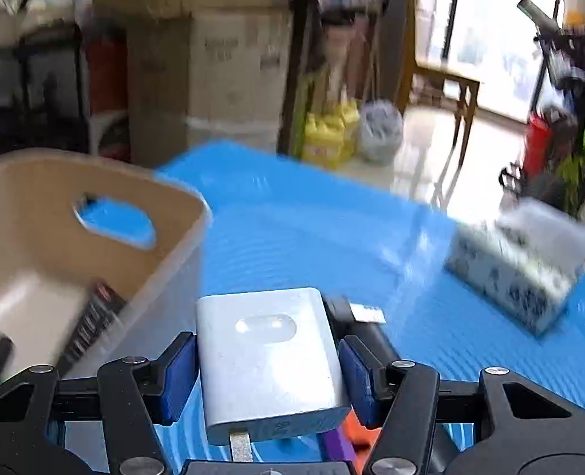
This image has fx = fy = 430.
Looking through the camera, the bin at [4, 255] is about 31.5 cm away.
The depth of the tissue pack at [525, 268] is 37.0 cm.
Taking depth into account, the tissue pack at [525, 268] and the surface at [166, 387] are 37.7 cm apart.
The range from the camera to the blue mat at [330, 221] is 50.1 cm.
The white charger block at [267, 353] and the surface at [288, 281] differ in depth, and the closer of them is the white charger block at [267, 353].
